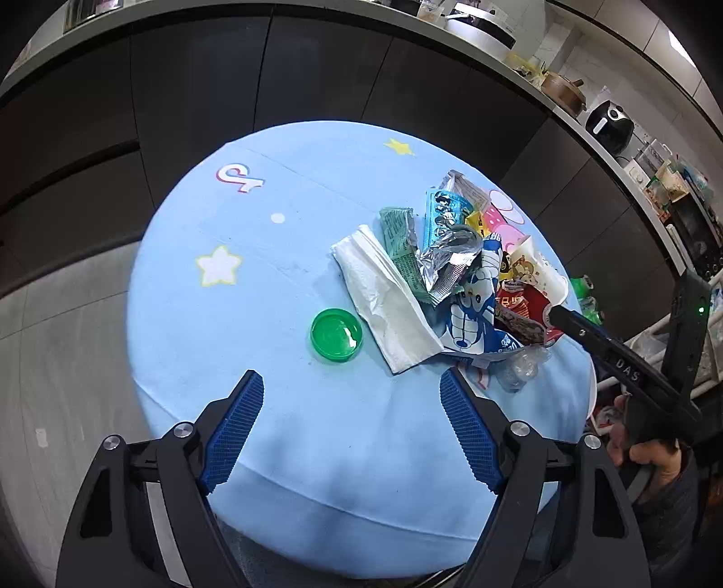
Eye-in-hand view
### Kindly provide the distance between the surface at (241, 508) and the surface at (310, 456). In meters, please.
roughly 0.058 m

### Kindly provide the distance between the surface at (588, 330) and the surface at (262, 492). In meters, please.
roughly 0.257 m

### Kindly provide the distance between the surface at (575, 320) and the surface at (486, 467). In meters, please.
roughly 0.177 m

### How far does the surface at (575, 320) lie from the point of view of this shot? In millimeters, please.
roughly 172 mm

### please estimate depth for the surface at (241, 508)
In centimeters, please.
roughly 12.4 cm

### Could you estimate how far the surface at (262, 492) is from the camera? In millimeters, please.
roughly 134 mm

